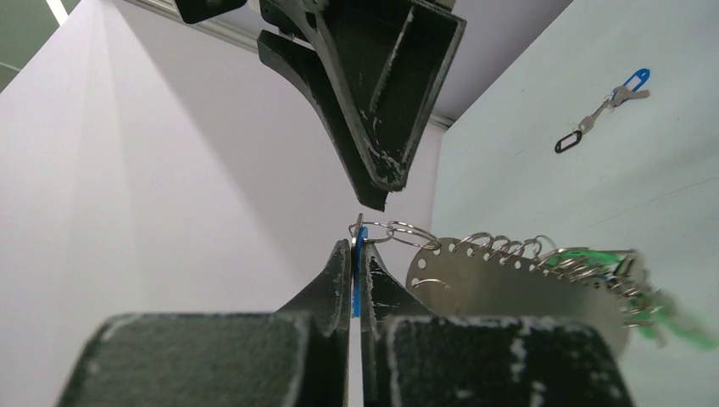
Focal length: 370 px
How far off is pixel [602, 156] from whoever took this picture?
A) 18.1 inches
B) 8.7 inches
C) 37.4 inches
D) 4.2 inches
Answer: A
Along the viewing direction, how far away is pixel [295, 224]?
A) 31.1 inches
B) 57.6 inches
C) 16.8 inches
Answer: A
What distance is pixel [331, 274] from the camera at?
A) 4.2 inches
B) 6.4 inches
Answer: A
